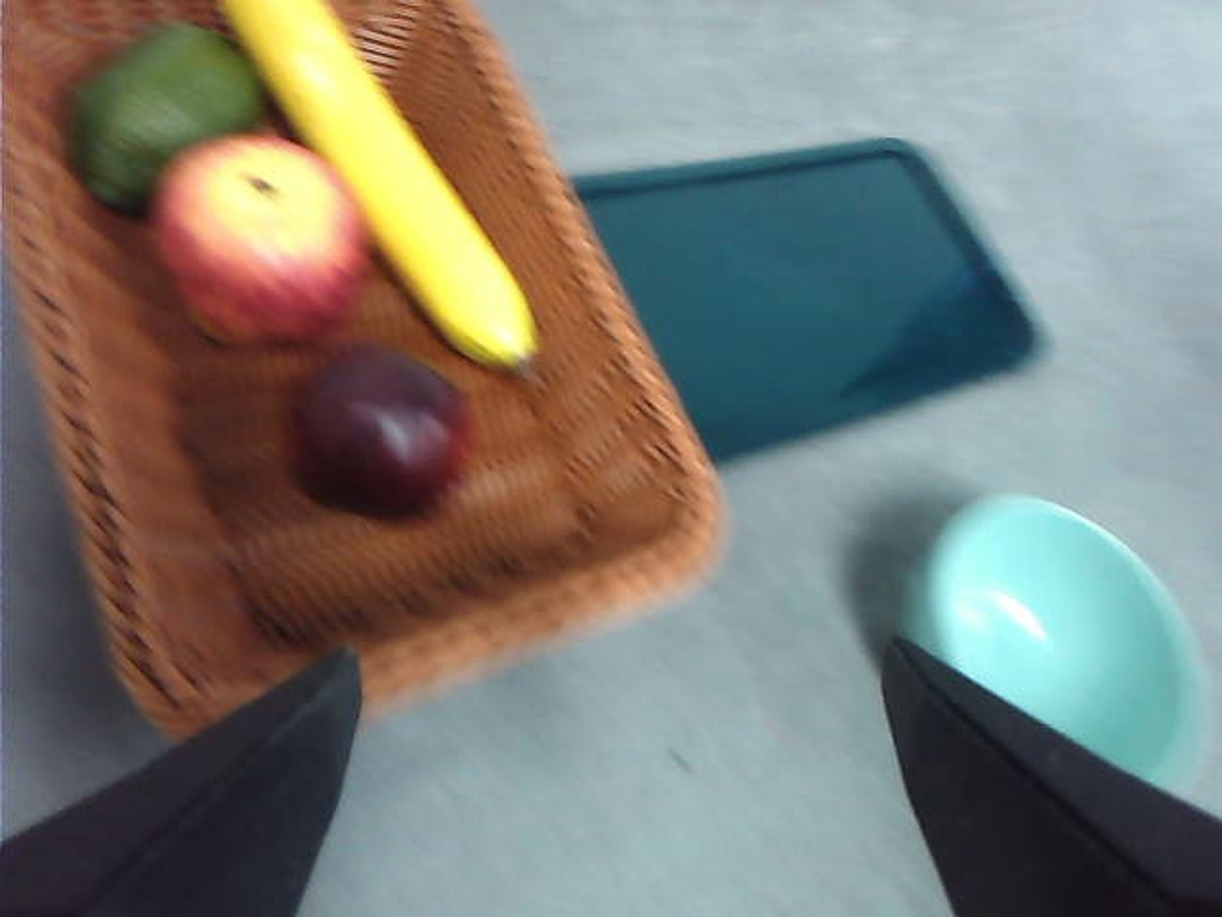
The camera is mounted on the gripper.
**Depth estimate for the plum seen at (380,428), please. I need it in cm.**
28.2 cm.

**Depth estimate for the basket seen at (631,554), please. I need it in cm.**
30.2 cm.

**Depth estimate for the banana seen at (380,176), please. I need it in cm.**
34.1 cm.

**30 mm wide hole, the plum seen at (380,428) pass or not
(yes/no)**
No.

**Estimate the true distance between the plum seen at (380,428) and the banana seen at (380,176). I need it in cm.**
11.8 cm.

